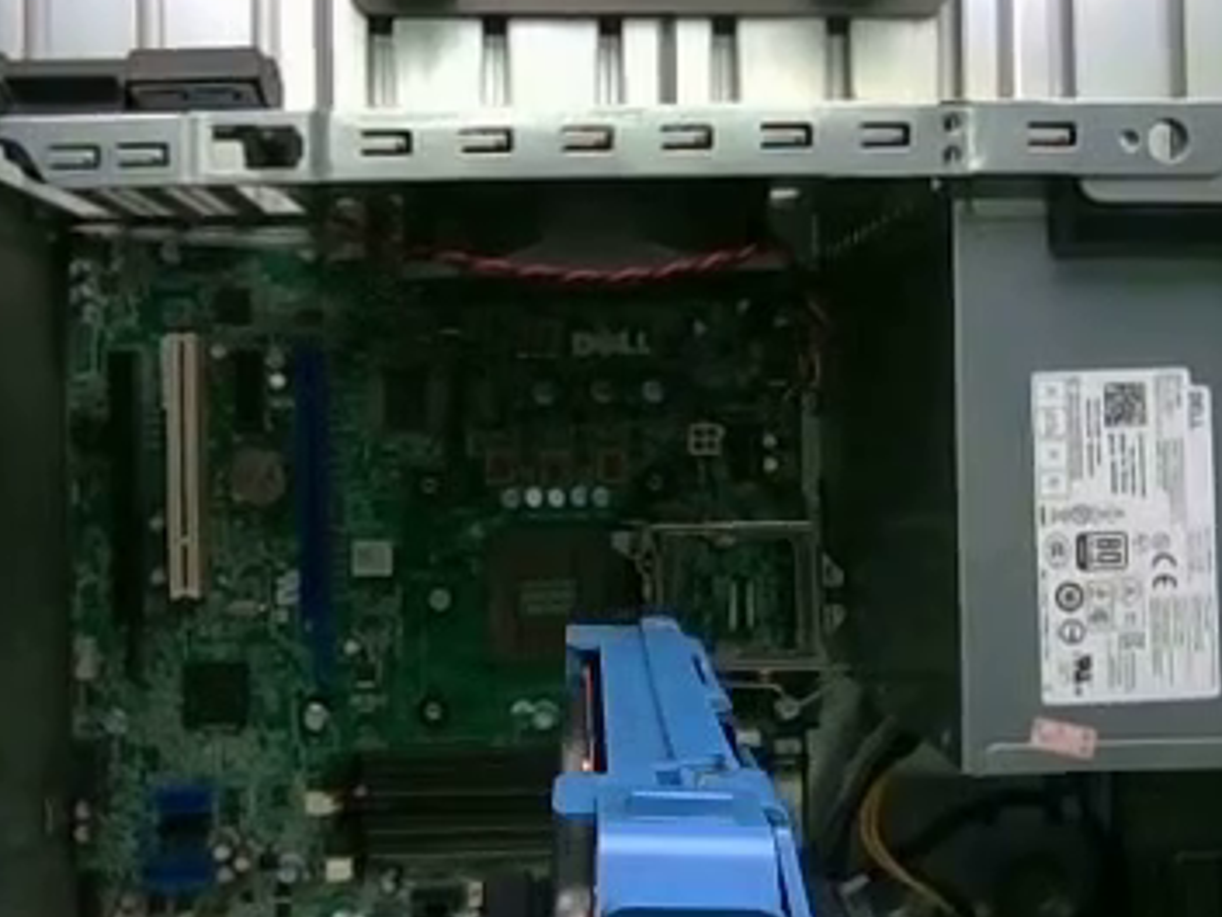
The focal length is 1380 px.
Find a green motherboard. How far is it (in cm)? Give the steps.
Location: (362, 477)
Endpoints: (72, 598), (829, 588)
Size in pixels = √((829 - 72)² + (598 - 588)²) = 757 px
Actual size ≈ 24.7 cm
Depth = focal length · actual size / size in pixels = 1380 · 24.7 / 757 = 45.0 cm
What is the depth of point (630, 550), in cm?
45.5
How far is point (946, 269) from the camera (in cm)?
32.6
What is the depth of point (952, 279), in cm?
32.0
